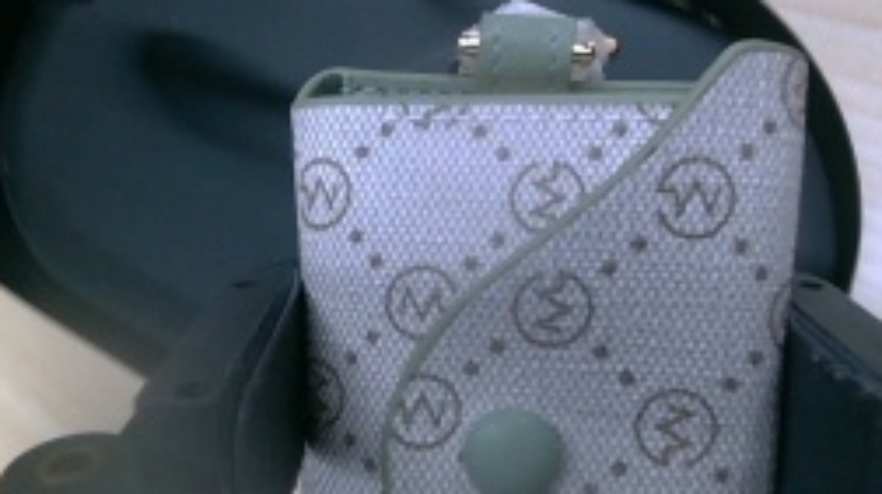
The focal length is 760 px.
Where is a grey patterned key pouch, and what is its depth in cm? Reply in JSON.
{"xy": [547, 218], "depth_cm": 7.7}
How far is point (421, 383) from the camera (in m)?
0.08
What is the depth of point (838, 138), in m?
0.17
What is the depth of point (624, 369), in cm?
7.7
